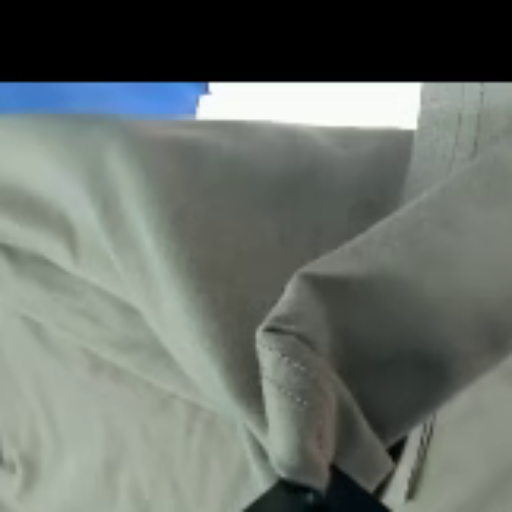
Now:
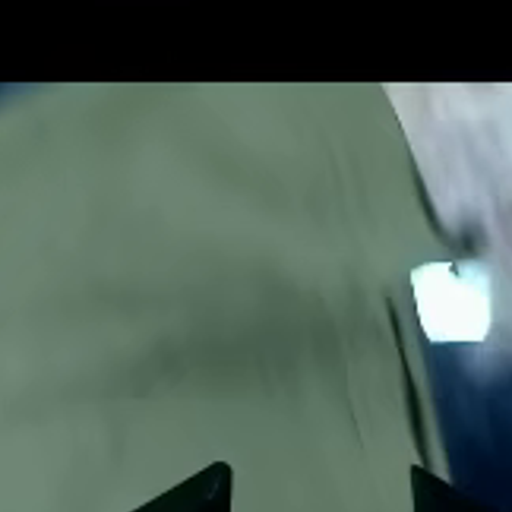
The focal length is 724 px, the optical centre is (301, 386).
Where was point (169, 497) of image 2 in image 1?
on the gripper
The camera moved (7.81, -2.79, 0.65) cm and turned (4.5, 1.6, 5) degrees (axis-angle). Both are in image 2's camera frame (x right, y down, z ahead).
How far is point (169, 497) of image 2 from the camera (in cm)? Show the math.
Match in image 1: it moves with the camera, so can't triangulate
Estimated depth ≈ 14.0 cm
